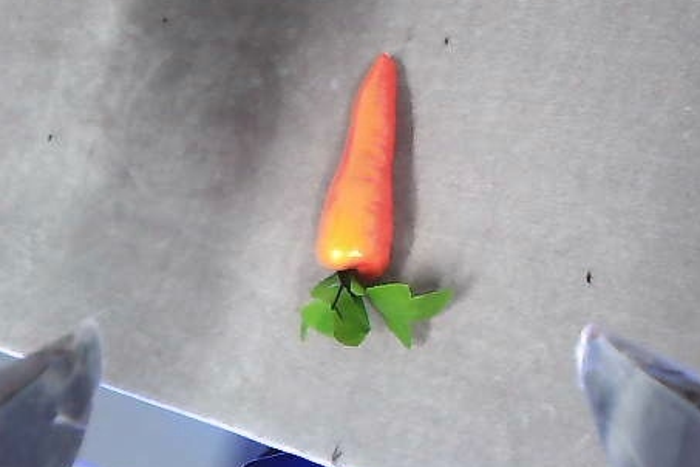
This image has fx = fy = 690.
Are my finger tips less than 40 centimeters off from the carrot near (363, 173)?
Yes.

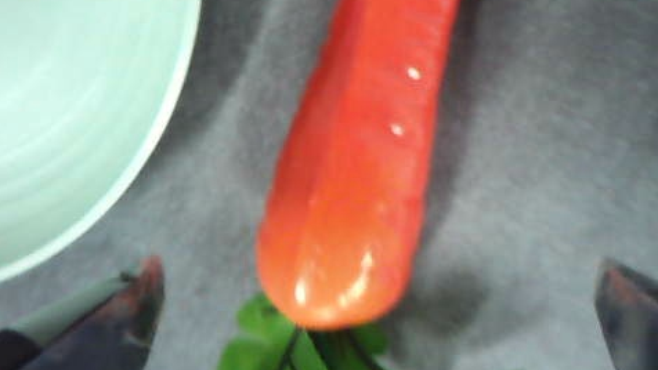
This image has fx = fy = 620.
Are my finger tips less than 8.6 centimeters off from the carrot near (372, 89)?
Yes.

